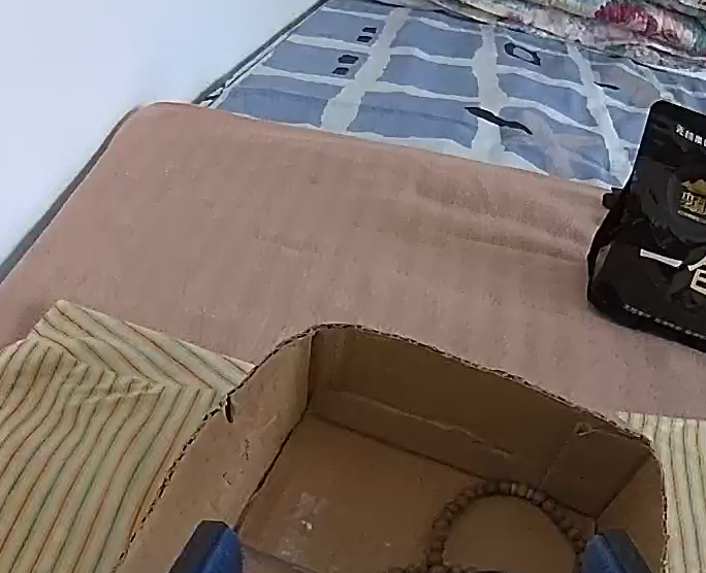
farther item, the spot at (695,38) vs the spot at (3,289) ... spot at (695,38)
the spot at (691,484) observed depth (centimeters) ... 30.0
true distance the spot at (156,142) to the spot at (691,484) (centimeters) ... 45.7
